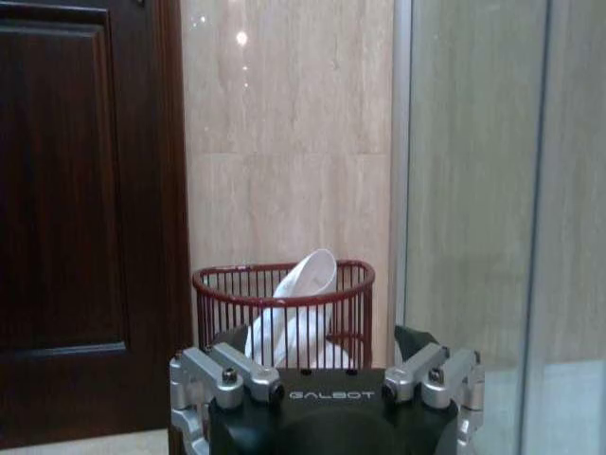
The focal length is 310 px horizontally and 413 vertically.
Please compute the straight-line distance between point 12,166 and the hamper at 285,312. Use a full sentence. Answer: The distance from point 12,166 to the hamper at 285,312 is 725 millimeters.
Please compute the straight-line distance between point 223,58 and point 4,413. Tell me briefly. Answer: The distance from point 223,58 to point 4,413 is 846 millimeters.
Please compute the straight-line distance between point 219,255 and point 504,347. Tell me briefly. Answer: The distance from point 219,255 to point 504,347 is 744 millimeters.
Please compute the straight-line distance between point 354,44 and point 308,102. Tell me briefly. Answer: The distance from point 354,44 to point 308,102 is 149 millimeters.
Which is nearer to us in this shot, the hamper at 285,312 or point 223,58? Use a full sentence. Answer: For the hamper at 285,312 versus point 223,58, closer to the camera is the hamper at 285,312.
Find the depth of point 354,44. Tell me briefly. Answer: Point 354,44 appears at a camera distance of 703 millimeters.
